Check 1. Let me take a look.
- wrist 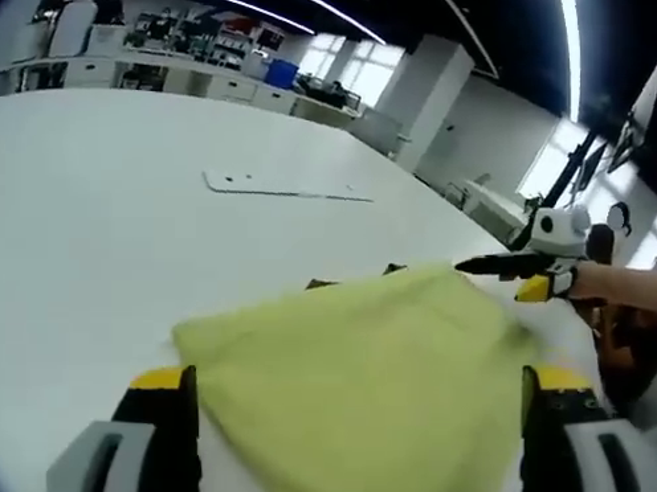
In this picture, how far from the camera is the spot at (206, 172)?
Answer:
13.2 inches
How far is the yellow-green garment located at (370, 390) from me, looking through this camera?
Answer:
6.5 inches
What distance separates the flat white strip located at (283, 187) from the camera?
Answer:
15.2 inches
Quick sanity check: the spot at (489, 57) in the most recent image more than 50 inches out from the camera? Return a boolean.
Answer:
true
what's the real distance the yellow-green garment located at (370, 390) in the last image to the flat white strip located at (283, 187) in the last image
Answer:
11.8 inches
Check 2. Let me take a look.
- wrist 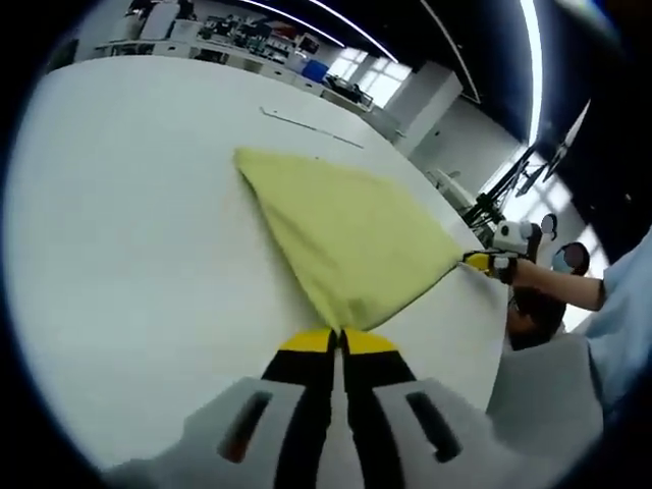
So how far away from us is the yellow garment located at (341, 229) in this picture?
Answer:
8.3 inches
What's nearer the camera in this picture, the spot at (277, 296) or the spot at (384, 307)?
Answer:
the spot at (277, 296)
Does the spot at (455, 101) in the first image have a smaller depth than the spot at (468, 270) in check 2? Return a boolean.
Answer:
false
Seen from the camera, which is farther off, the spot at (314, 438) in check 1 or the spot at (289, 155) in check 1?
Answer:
the spot at (289, 155) in check 1
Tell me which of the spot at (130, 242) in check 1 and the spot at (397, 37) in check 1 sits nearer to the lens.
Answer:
the spot at (130, 242) in check 1
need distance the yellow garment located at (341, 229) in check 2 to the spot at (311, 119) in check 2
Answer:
15.6 inches
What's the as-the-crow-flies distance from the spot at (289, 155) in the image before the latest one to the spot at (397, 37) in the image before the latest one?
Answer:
211.6 inches
